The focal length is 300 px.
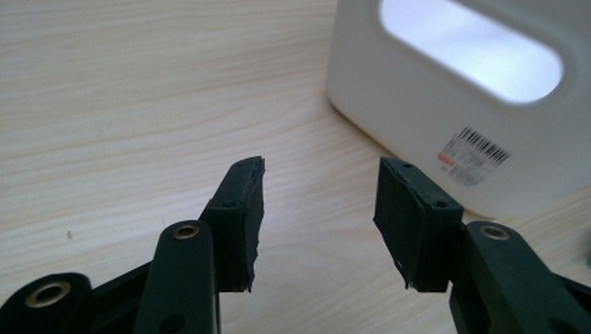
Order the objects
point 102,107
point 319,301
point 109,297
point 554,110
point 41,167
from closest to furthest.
1. point 109,297
2. point 554,110
3. point 319,301
4. point 41,167
5. point 102,107

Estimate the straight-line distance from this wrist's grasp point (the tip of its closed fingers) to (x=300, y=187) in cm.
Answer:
8.8

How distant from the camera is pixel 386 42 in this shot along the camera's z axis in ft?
0.554

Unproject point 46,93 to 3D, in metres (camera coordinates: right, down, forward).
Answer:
(-0.189, -0.055, 0.229)

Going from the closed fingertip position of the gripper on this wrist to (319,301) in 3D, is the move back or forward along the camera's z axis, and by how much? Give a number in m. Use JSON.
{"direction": "forward", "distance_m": 0.049}

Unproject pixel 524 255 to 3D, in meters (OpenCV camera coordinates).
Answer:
(0.047, 0.018, 0.061)

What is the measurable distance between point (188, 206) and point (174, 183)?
0.021 m

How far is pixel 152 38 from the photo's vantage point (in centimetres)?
27.7

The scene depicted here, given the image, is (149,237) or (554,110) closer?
(554,110)

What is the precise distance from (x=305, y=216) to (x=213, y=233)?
117 mm

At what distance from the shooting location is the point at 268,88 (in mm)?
251

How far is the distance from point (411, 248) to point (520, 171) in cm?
10.2

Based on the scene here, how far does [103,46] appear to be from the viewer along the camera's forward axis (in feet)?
0.870

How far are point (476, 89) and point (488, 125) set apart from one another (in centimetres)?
1.9

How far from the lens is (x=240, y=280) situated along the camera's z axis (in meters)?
0.079

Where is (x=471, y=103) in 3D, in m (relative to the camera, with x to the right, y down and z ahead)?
(0.084, -0.029, 0.141)

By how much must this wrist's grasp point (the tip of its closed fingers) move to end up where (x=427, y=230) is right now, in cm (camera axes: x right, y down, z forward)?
(2.2, 0.9, -3.8)

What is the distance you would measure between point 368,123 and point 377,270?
0.326ft

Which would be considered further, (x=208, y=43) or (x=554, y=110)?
(x=208, y=43)

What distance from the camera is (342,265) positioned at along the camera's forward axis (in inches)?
6.81

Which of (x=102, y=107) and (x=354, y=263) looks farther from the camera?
(x=102, y=107)

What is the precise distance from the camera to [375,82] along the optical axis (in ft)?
0.625

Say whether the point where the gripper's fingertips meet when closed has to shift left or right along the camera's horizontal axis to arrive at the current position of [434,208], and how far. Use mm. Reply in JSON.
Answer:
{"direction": "right", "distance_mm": 23}

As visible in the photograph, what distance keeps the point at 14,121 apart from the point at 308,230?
0.723 feet

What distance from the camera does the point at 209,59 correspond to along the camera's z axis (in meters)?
0.267

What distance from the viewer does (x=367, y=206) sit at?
0.195 metres

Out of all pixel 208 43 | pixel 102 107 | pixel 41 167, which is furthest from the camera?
pixel 208 43
